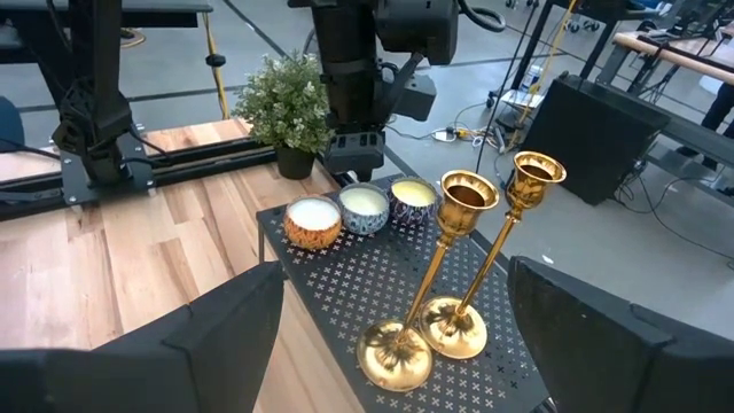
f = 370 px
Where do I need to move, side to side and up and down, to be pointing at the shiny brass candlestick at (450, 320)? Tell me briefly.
7.1 cm right and 16.6 cm down should do it.
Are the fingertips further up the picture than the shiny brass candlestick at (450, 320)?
Yes.
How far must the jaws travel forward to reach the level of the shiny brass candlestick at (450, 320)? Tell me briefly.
About 19.5 cm along the axis.
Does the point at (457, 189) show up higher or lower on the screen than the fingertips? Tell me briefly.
In the camera image, the point at (457, 189) appears higher than the fingertips.
